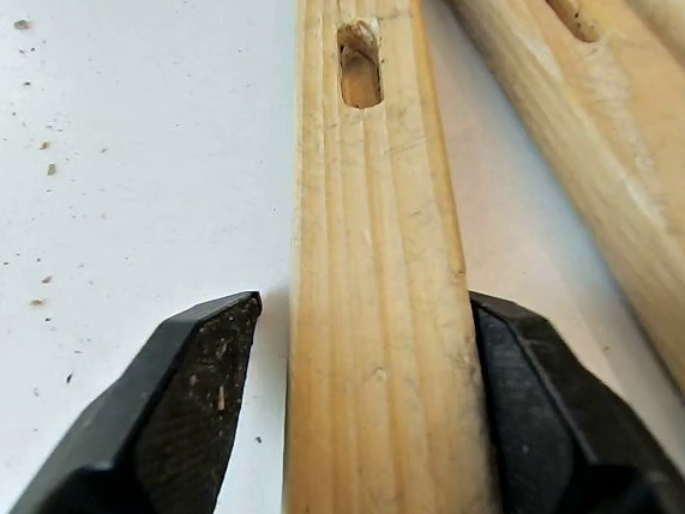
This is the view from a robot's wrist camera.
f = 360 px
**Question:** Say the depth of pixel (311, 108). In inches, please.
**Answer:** Around 4.1in.

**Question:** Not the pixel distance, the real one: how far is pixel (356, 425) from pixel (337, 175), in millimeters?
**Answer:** Close to 60mm.

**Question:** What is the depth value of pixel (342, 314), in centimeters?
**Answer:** 8.0cm or so.

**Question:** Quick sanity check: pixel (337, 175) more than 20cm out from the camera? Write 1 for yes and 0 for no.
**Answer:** 0

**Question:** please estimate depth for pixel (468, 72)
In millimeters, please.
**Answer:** Estimated at 137mm.

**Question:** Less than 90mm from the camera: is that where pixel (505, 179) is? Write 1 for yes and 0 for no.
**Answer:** 0

